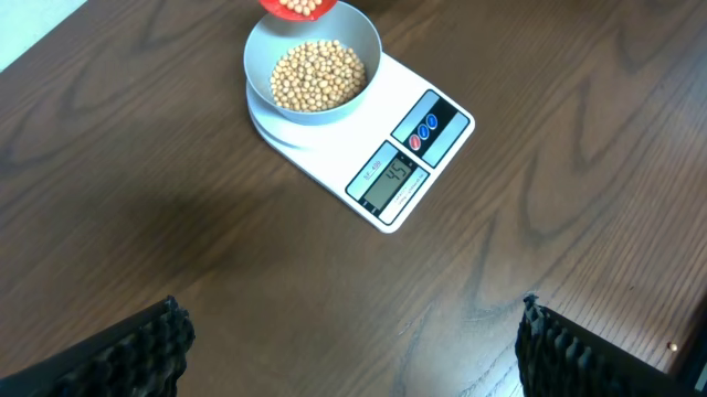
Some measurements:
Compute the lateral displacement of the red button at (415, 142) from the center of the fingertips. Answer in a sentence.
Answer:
The lateral move that lines the hand up with the red button at (415, 142) is 5.9 centimeters right.
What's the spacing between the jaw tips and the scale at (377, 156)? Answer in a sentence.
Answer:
Measured at the fingertips, my distance to the scale at (377, 156) is 26.3 centimeters.
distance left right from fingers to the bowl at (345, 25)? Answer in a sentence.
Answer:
To line the gripper up with the bowl at (345, 25), it needs to move 1.0 centimeters left.
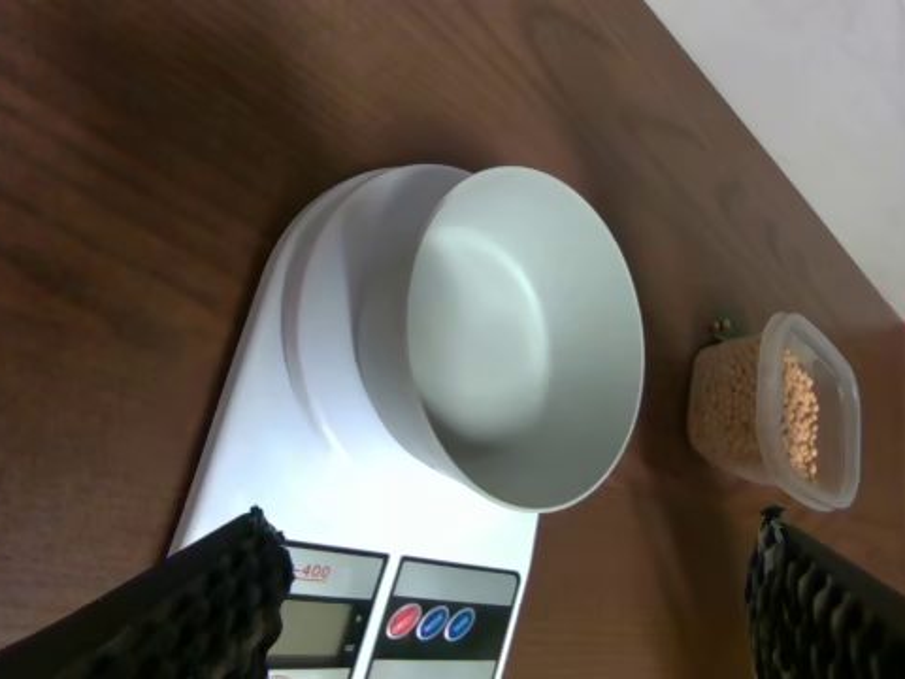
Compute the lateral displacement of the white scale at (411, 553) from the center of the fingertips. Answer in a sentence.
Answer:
The lateral move that lines the hand up with the white scale at (411, 553) is 4.3 centimeters left.
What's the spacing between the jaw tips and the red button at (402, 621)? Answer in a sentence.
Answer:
Measured at the fingertips, my distance to the red button at (402, 621) is 16.7 centimeters.
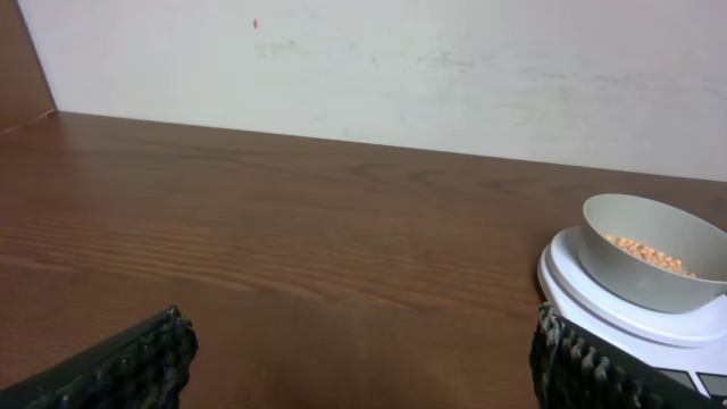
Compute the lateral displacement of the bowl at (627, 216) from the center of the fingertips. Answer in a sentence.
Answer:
The lateral move that lines the hand up with the bowl at (627, 216) is 24.9 centimeters right.
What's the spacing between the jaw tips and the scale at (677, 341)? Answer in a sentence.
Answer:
Measured at the fingertips, my distance to the scale at (677, 341) is 30.2 centimeters.
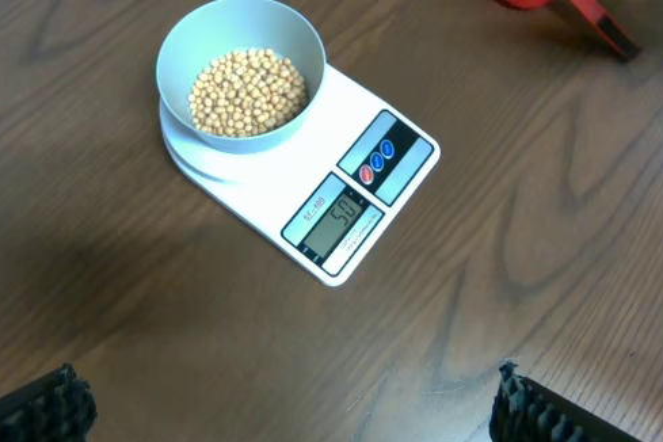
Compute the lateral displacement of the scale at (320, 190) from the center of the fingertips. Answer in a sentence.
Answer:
The lateral move that lines the hand up with the scale at (320, 190) is 2.0 centimeters right.
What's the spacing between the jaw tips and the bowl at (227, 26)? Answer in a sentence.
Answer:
Measured at the fingertips, my distance to the bowl at (227, 26) is 32.0 centimeters.
